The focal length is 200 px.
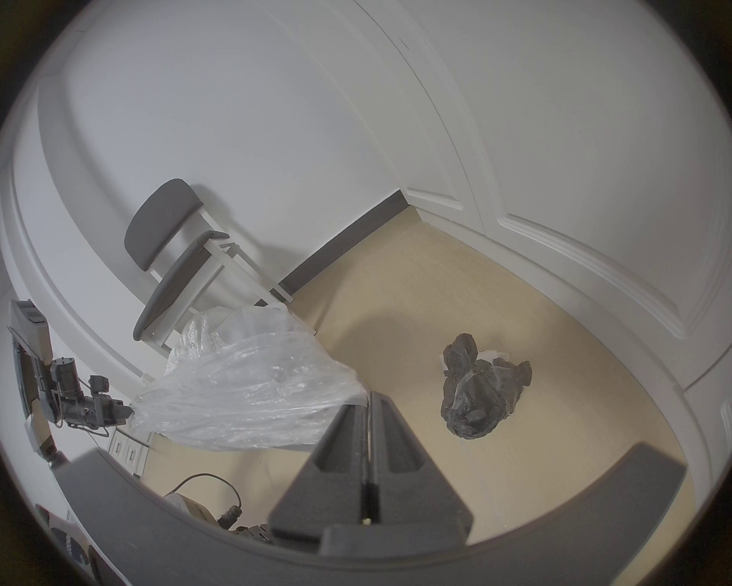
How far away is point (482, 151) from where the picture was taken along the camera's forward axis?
202mm

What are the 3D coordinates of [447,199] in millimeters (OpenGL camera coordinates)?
(186, 212, -398)

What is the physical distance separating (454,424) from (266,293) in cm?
53.5

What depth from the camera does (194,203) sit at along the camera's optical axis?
578 mm

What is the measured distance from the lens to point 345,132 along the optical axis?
2.156 feet

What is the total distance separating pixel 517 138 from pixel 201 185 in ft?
3.373

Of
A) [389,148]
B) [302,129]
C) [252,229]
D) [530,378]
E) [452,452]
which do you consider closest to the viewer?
[530,378]

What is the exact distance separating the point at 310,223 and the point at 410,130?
619 mm

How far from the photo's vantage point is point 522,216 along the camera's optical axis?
219 mm

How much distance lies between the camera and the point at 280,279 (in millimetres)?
941

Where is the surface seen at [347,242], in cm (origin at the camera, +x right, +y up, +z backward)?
(-8.7, 24.4, -91.8)

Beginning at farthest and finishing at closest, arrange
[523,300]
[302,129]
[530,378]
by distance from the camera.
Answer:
1. [302,129]
2. [523,300]
3. [530,378]

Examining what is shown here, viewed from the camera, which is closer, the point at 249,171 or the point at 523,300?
the point at 523,300

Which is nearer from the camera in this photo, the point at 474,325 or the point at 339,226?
the point at 474,325

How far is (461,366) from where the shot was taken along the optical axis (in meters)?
0.159

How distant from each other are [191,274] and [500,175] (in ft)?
2.176

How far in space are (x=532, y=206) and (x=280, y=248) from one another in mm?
914

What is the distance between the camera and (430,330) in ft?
1.289

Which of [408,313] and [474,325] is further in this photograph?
[408,313]

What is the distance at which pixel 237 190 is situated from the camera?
67.6 cm

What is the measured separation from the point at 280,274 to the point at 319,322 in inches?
16.56

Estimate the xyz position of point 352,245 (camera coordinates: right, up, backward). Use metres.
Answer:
(-0.064, 0.232, -0.932)

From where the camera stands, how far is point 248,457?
0.408 metres
